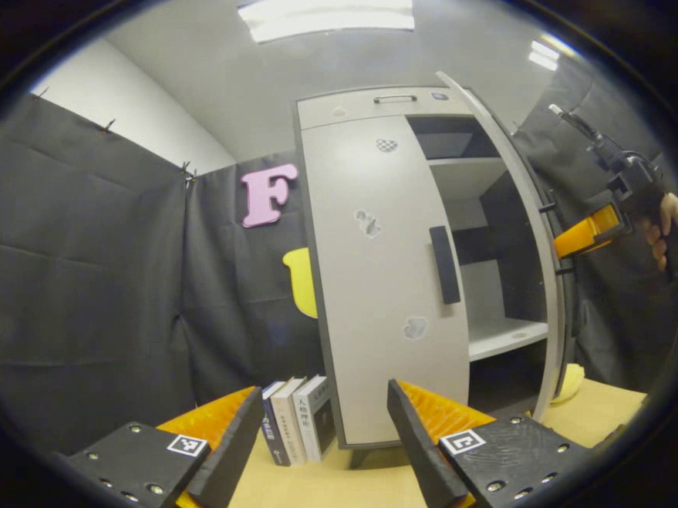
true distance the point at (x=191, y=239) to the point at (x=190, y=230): 6cm
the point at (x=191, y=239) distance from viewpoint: 106cm
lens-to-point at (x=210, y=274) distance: 103cm
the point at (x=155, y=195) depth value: 90cm
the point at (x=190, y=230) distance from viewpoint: 108cm
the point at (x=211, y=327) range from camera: 98cm
